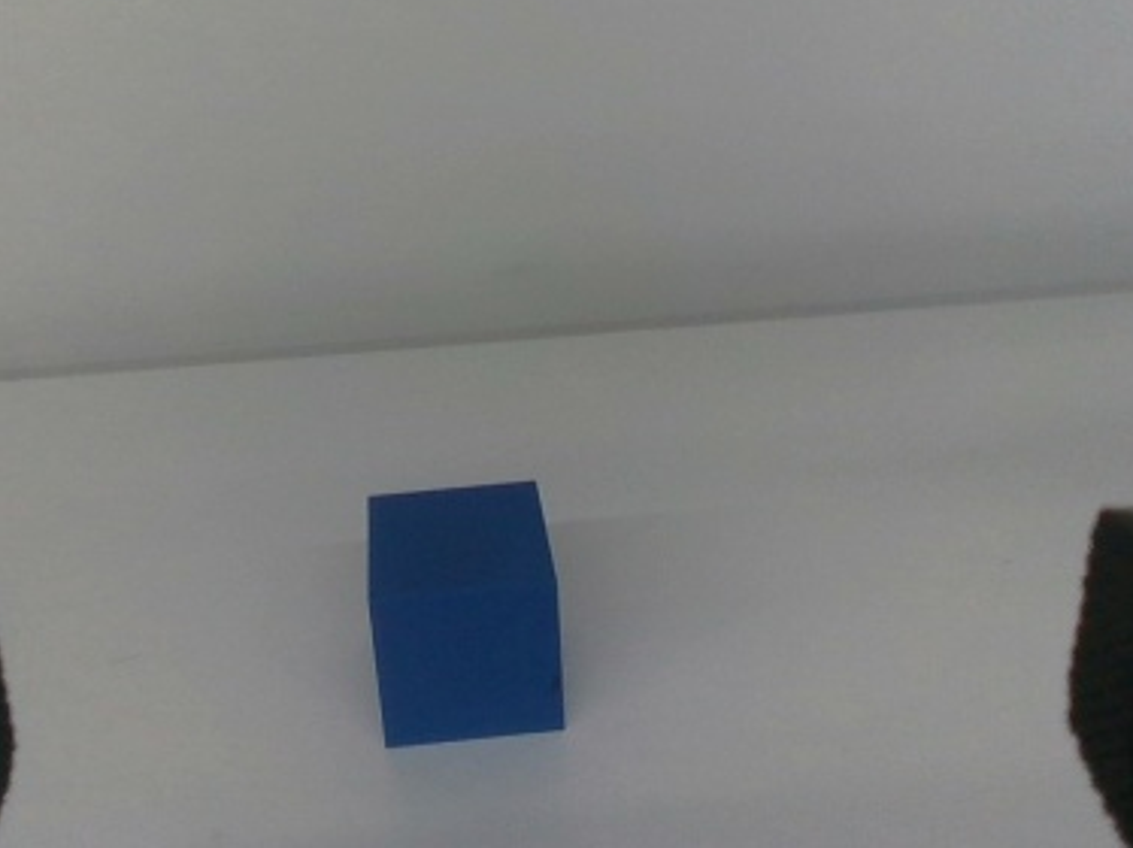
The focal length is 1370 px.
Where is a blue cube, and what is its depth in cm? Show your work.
Location: (465, 616)
Edge pixels: (452, 488), (477, 738)
Size in pixels = sqrt((477 - 452)^2 + (738 - 488)^2) = 251 px
True size: about 6.8 cm
Distance from the camera = focal length * true size / size in pixels = 1370 * 6.8 / 251 = 37.1 cm
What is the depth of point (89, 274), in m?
0.609
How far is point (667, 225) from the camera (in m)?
0.623
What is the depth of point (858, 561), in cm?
44.0
